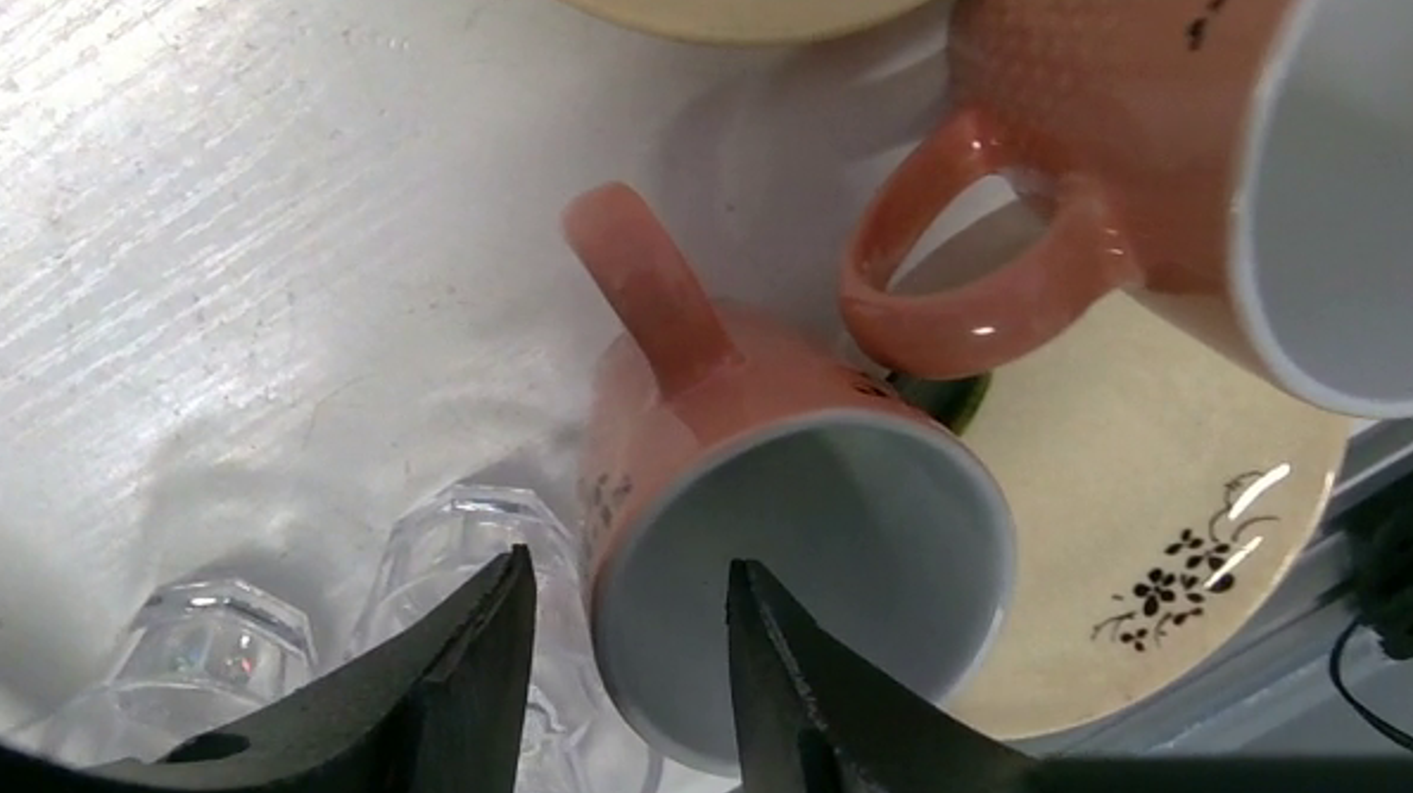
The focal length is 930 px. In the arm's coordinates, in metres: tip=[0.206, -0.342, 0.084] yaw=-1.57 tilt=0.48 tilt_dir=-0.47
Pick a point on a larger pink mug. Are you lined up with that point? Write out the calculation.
Larger pink mug: at (1188, 67)
Going straight down, the gripper lands at: (629, 574)
Gap right in the picture ≈ 0.066 m
Gap up in the picture ≈ 0.076 m
Picture right, in the arm's axes = (cos(yaw), sin(yaw)) = (cos(-1.57), sin(-1.57)) = (0.001, -1.000)
Picture up, in the arm's axes = (-sin(yaw), cos(yaw)) = (1.000, 0.001)
Move = gap right × picture right + gap up × picture up = 0.066 × (0.001, -1.000) + 0.076 × (1.000, 0.001) = (0.076, -0.066) m
Target = tip + move = (0.206, -0.342) + (0.076, -0.066) = (0.282, -0.408) m
Distance to move = √(0.076² + (-0.066)²) = 0.101 m
Lined up (within 0.02 m)? 0.101 ≥ 0.02, so no
